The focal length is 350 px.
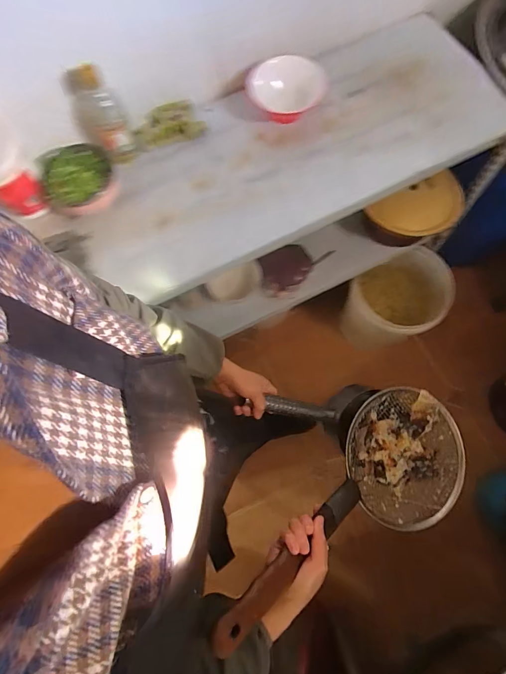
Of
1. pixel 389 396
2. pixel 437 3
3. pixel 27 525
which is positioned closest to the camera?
pixel 27 525

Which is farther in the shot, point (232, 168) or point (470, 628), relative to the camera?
point (470, 628)

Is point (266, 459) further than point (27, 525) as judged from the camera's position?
Yes

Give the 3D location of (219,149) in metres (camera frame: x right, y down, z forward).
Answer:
(-0.076, -0.422, 0.784)

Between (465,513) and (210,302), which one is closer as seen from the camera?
(210,302)

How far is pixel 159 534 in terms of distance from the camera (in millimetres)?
300

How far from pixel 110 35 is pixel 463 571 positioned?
1.71 m

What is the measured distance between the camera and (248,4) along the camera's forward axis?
0.77 meters

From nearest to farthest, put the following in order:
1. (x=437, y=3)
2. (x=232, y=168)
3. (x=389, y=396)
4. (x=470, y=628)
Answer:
(x=389, y=396) → (x=232, y=168) → (x=470, y=628) → (x=437, y=3)

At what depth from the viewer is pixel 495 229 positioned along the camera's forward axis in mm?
1217

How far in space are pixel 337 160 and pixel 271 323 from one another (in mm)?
775

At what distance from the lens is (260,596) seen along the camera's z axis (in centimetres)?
40.3

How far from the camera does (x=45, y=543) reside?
20.3 centimetres

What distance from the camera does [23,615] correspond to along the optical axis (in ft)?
0.52

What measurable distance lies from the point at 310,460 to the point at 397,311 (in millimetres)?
643

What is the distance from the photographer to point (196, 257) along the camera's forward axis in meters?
0.70

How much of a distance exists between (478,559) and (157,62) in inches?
64.43

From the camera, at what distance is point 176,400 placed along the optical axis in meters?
0.32

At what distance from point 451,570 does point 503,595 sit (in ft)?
0.44

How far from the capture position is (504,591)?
1007 millimetres

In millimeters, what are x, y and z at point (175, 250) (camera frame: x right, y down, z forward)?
(-158, -177, 712)

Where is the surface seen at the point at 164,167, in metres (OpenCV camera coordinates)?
(-0.197, -0.376, 0.773)

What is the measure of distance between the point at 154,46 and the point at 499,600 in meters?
1.68
